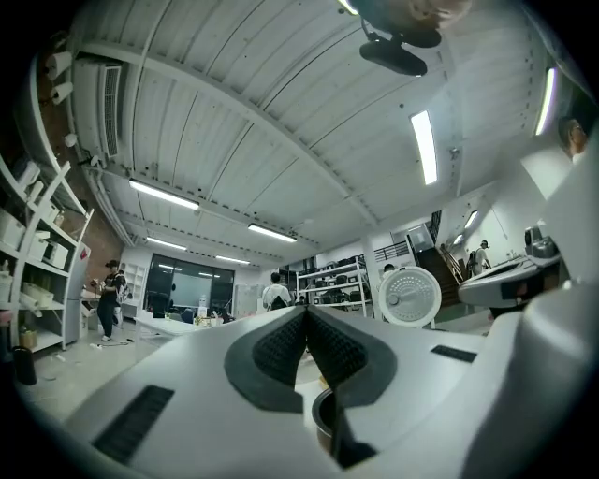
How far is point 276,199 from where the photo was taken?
8.405ft

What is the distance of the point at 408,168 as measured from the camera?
1.903 metres

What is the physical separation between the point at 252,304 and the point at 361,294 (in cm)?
442.1

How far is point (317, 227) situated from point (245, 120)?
9.090ft

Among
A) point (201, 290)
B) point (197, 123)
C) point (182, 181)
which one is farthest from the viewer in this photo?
point (201, 290)

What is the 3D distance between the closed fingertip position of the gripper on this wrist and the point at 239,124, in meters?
1.972

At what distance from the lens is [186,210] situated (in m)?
2.571

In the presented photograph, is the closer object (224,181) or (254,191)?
(224,181)

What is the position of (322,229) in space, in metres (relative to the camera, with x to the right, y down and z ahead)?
(0.508, -0.233, 3.703)

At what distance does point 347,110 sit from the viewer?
1.218 meters

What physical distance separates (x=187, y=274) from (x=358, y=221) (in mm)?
5902

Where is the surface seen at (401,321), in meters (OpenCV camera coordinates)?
(0.416, 0.354, 0.481)

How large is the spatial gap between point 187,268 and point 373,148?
20.562 feet

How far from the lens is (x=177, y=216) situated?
8.827ft

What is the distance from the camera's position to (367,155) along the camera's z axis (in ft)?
5.780

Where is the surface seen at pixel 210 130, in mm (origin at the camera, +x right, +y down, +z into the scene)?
(-1130, -1314, 1282)

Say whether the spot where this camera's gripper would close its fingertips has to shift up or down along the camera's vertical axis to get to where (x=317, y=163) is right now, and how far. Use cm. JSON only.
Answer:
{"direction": "up", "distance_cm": 102.5}

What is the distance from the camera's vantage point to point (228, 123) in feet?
4.113

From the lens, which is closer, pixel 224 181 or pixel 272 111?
pixel 272 111

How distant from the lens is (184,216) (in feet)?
8.954

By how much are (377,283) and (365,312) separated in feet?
2.616

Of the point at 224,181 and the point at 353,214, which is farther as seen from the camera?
the point at 353,214

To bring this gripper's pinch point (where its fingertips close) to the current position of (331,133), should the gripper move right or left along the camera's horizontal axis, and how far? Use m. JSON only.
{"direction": "right", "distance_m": 0.341}

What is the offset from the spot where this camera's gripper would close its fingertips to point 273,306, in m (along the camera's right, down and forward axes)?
(-0.490, 1.062, 2.050)

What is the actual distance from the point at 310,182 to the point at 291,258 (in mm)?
3513

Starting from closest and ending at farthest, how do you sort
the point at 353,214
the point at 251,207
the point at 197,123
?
the point at 197,123 → the point at 251,207 → the point at 353,214

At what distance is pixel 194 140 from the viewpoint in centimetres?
133.9
